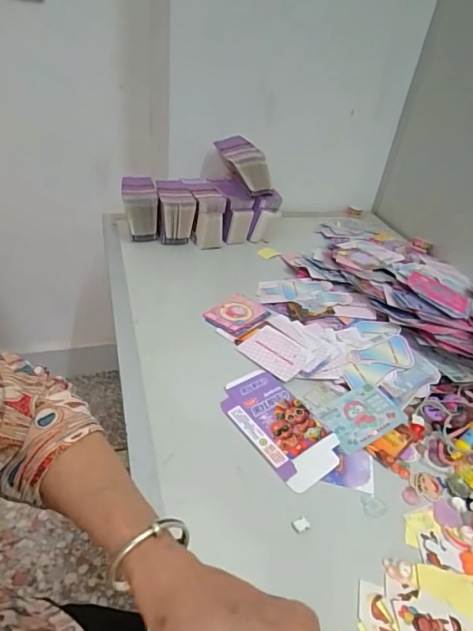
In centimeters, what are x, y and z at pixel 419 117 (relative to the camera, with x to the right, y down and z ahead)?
(42.9, -46.4, 98.3)

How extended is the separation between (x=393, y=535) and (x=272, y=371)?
0.22 metres

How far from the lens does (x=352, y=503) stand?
407 mm

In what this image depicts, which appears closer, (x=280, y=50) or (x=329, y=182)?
(x=280, y=50)

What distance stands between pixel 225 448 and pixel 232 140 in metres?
0.60

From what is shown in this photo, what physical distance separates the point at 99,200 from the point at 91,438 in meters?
1.05

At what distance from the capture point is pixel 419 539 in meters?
0.38

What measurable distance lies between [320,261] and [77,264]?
89.5 centimetres

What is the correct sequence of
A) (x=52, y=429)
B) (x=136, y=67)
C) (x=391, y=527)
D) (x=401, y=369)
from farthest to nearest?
(x=136, y=67)
(x=401, y=369)
(x=391, y=527)
(x=52, y=429)

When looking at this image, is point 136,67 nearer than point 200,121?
Yes

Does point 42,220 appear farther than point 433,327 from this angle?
Yes

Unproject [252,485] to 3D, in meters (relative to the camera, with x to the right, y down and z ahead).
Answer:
(0.016, 0.166, 0.409)

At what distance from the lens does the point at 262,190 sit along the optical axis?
2.577 ft

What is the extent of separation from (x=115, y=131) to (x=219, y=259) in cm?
49.4

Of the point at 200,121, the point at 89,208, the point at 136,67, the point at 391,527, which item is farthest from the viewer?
the point at 89,208

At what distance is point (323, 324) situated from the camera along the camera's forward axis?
0.61 meters

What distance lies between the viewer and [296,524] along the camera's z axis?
0.38 m

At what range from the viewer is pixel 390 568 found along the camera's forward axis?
1.173ft

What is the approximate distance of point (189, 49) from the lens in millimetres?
809

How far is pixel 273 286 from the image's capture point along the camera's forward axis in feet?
2.30

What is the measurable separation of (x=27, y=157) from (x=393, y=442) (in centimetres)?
116.3

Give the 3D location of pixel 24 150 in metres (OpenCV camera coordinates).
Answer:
(-0.570, -0.444, 1.125)

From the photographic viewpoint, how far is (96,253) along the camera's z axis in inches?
52.03
